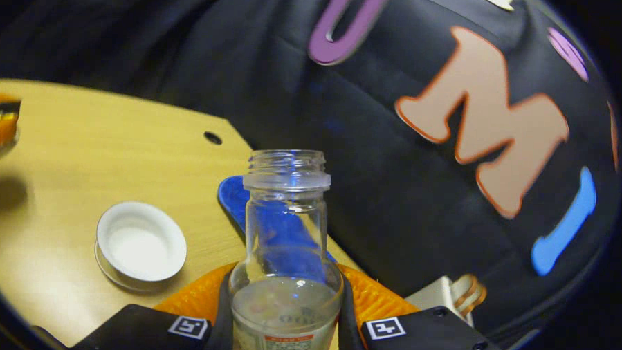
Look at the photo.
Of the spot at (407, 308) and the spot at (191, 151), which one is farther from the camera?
The spot at (191, 151) sits farther back.
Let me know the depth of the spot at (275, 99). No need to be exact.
I'd say 23 inches.
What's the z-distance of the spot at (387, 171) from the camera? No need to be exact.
Looks like 19 inches.
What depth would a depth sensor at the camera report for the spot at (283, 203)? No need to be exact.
Estimated at 4 inches.
